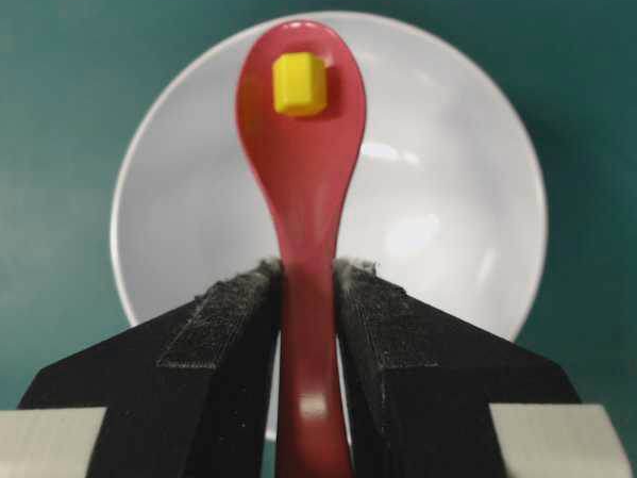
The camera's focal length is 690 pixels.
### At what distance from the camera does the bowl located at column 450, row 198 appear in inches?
Around 11.2 inches.

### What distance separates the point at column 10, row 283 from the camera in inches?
Around 13.1 inches.

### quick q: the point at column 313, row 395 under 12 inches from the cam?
Yes.

